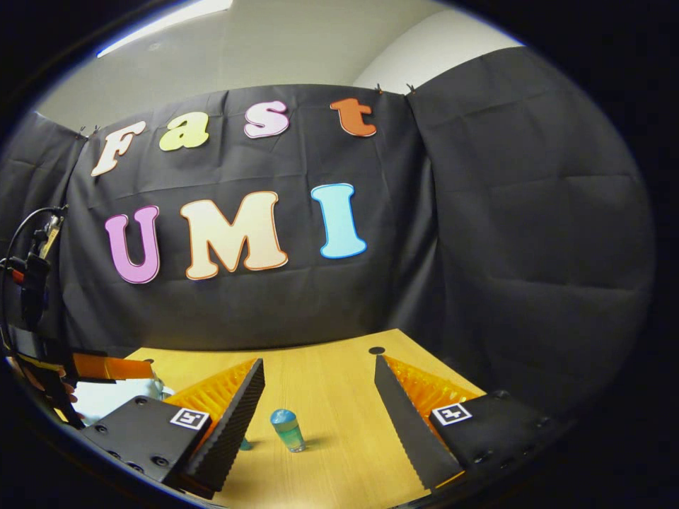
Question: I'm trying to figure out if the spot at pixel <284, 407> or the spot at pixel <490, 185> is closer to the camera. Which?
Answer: spot at pixel <284, 407>

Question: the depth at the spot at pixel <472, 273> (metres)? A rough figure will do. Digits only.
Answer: 0.80

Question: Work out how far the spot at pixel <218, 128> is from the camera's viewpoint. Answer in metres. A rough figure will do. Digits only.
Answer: 0.75

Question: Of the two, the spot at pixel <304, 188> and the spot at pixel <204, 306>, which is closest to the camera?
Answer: spot at pixel <204, 306>

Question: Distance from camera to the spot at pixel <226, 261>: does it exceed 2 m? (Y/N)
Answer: N.

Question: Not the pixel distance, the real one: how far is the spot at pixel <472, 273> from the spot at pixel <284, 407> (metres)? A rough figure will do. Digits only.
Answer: 0.83

